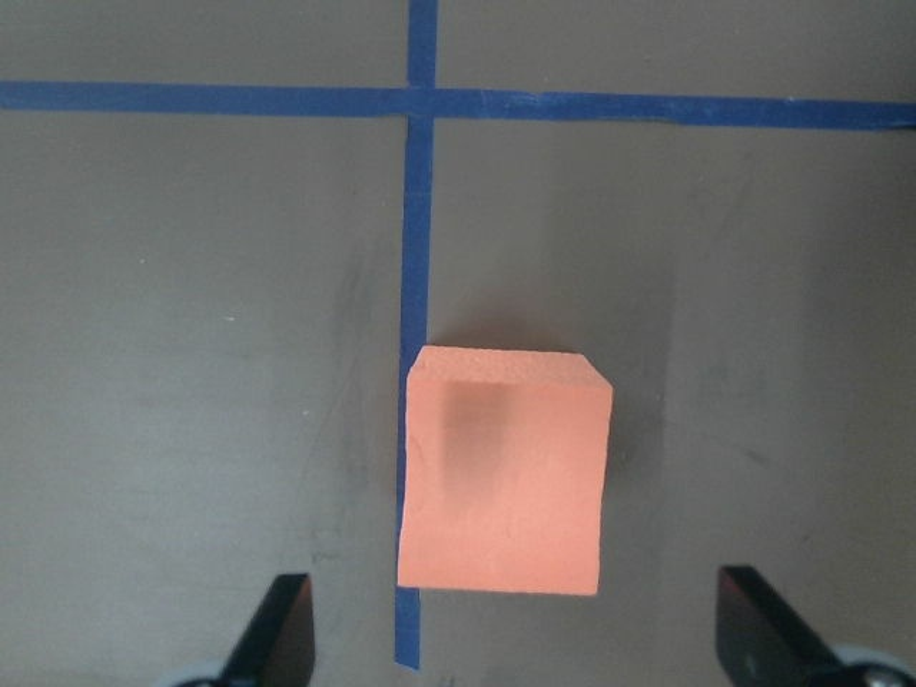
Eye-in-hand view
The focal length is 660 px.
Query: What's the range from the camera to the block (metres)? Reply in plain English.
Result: About 0.191 m from the camera.
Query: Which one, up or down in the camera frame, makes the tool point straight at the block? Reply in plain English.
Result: Shift up.
